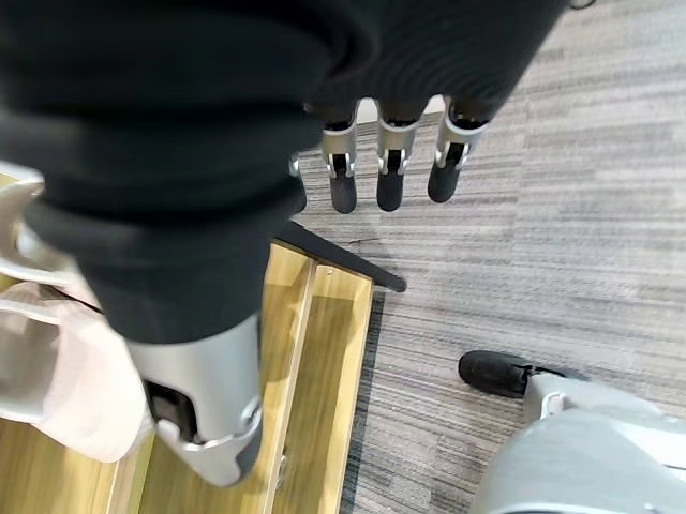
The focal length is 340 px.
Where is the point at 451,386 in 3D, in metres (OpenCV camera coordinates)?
(0.207, 0.189, 0.568)

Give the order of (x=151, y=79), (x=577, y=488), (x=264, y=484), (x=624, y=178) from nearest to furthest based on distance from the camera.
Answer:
1. (x=151, y=79)
2. (x=577, y=488)
3. (x=264, y=484)
4. (x=624, y=178)

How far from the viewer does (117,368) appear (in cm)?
25.3

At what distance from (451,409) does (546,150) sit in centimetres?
46.0

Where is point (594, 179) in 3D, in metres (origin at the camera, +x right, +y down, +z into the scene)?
(0.414, -0.147, 0.528)

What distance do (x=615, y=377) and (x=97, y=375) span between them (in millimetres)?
619

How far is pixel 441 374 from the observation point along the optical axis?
57.9 centimetres

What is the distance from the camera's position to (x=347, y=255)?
1.419 feet

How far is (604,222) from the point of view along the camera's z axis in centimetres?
51.2

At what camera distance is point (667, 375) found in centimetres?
44.7

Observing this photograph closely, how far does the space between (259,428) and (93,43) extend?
0.080 m

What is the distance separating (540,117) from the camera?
0.581m

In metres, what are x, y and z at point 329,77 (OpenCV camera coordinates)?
(0.000, -0.035, 0.060)

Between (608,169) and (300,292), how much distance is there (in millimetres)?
514

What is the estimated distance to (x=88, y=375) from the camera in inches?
10.12

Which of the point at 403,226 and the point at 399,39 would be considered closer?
the point at 399,39

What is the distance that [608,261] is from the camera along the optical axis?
502mm

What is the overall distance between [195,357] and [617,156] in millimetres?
684

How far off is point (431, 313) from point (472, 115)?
52.5 centimetres

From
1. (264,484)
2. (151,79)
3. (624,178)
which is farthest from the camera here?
(624,178)

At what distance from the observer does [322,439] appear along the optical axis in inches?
21.48

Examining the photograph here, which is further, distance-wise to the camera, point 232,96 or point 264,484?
point 264,484

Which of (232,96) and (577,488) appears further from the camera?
(577,488)
